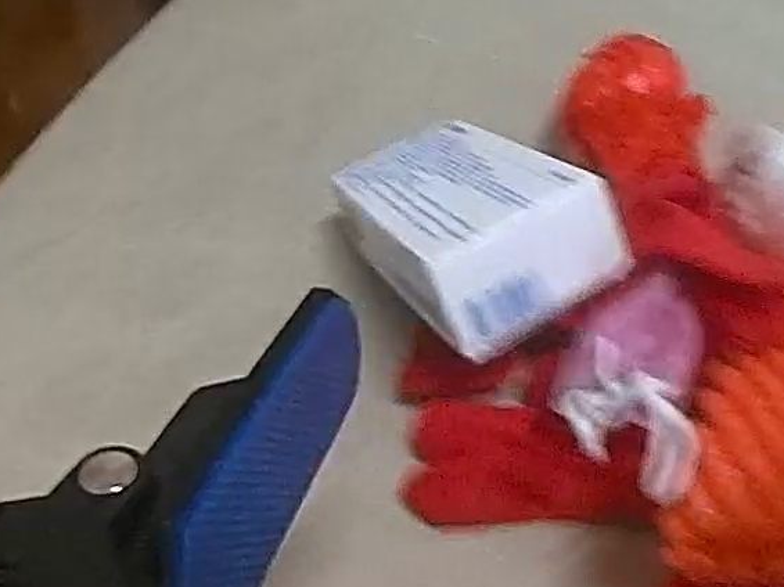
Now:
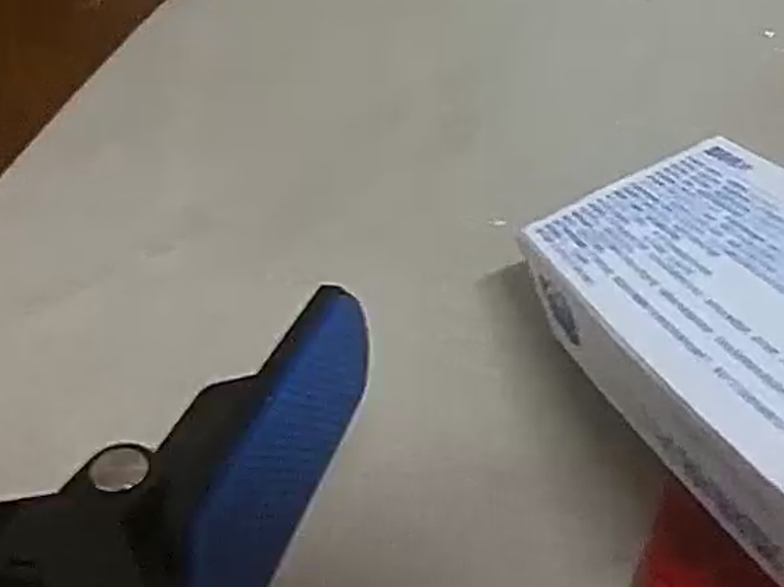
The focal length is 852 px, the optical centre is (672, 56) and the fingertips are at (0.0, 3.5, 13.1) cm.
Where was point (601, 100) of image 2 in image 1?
[402, 112]
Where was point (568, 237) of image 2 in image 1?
[350, 173]
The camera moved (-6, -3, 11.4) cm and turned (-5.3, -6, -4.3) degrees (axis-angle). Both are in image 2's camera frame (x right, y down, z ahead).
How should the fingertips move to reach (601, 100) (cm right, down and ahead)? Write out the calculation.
Same point in image 1: (402, 112)
Lens distortion: too large to triangulate
Depth ≈ 26.7 cm
Right of the camera = (x - centre x) * depth / focal length = (601 - 672) * 26.7 / 852 = -2.2 cm
Down from the camera = (y - centre y) * depth / focal length = (100 - 56) * 26.7 / 852 = 1.4 cm
From the fingertips = (right, down, depth) - fingertips = (-2.2, 1.4, 26.7) - (0.0, 3.5, 13.1) = (-2.2, -2.1, 13.6) cm
Between the fingers? no
